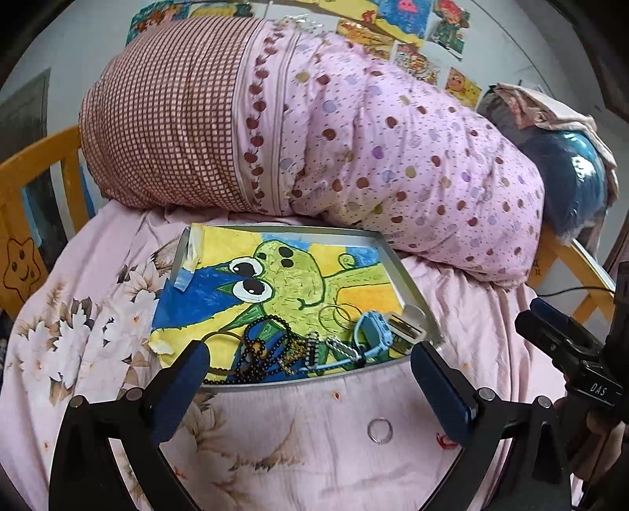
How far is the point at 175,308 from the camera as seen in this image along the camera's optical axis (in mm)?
256

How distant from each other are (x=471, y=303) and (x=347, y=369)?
0.320 meters

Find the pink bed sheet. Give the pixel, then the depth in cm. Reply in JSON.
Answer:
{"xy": [298, 456], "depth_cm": 18.2}

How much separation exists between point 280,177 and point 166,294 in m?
0.229

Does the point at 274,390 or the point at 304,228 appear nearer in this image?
the point at 274,390

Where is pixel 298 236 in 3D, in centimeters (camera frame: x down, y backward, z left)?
(-6.3, -41.1, 2.1)

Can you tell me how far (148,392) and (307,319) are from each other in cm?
25.6

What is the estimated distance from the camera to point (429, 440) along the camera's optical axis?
0.208 m

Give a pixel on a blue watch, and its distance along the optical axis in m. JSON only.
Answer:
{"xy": [371, 334], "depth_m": 0.280}

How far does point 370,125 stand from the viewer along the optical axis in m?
0.290

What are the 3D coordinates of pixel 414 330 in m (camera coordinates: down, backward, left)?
(0.075, -0.292, -0.137)

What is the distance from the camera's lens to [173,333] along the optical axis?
0.230 m

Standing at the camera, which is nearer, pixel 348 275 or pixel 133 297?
pixel 133 297

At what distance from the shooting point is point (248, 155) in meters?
0.304

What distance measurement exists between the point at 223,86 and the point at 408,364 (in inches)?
17.74

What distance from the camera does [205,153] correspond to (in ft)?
0.965

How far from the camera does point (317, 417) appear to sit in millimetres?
219

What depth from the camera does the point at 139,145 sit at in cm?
26.0

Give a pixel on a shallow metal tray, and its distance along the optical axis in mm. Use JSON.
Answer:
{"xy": [412, 291], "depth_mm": 363}

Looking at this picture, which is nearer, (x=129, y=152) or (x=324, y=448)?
(x=324, y=448)
